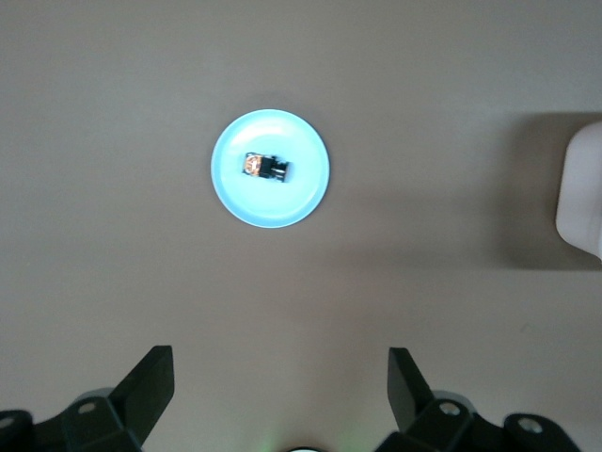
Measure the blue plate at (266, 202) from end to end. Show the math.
Real span: about 18.4 cm
Opposite edges: (269, 109), (269, 227)
Apparent span = 227 - 109 = 118 px
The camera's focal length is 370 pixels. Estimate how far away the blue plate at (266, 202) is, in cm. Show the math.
Distance = focal length * real span / apparent span = 370 * 18.4 / 118 = 57.7 cm
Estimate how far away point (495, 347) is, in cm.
64.8
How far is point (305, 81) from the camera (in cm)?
56.2
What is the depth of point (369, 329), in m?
0.646
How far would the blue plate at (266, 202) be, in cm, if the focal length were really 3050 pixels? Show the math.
Distance = focal length * real span / apparent span = 3050 * 18.4 / 118 = 475.6 cm
